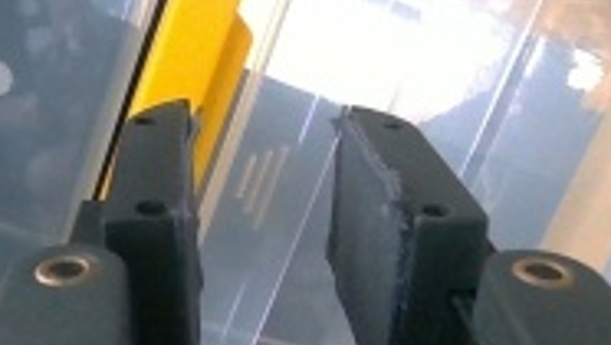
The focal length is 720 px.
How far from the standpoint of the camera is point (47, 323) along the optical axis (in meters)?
0.068

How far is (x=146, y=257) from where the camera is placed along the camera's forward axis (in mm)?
85

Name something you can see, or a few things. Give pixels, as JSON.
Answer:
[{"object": "clear drawer", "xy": [445, 116]}]

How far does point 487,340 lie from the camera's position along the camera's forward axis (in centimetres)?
8.0

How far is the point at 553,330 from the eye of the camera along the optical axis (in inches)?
2.88

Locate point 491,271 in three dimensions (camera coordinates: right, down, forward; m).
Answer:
(0.021, 0.011, 0.083)

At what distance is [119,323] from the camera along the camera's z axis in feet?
0.229

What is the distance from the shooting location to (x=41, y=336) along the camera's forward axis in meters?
0.067

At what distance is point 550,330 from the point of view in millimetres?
73

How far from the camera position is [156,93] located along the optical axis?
12.3 centimetres
